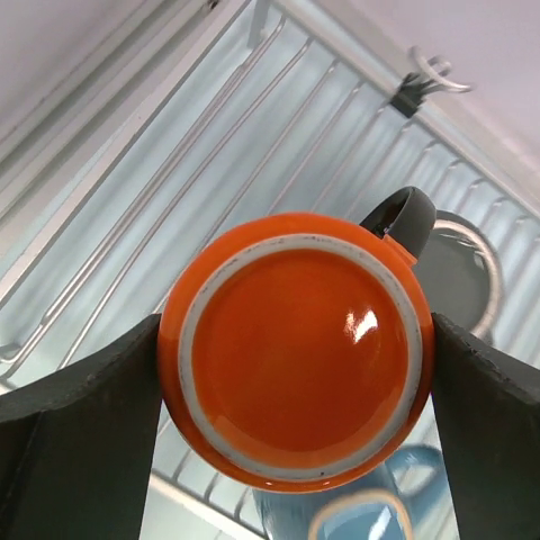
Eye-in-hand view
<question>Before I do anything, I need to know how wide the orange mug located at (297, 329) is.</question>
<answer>Maybe 0.078 m.</answer>
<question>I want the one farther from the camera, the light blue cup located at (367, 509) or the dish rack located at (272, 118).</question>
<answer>The dish rack is further.</answer>
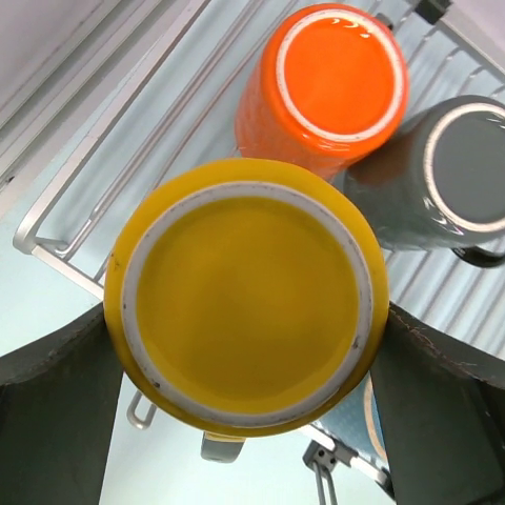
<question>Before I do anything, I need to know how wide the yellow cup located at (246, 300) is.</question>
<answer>Maybe 0.082 m.</answer>
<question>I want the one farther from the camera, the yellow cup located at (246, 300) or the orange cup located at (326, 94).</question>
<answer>The orange cup is further.</answer>
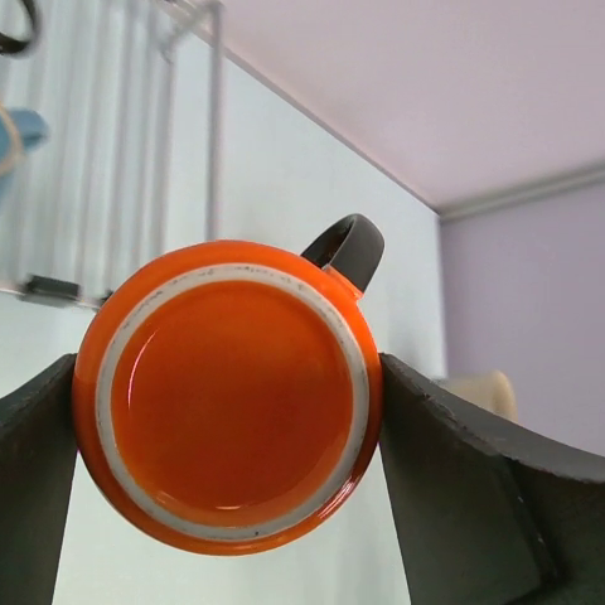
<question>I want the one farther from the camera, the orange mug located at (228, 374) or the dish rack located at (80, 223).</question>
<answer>The dish rack is further.</answer>
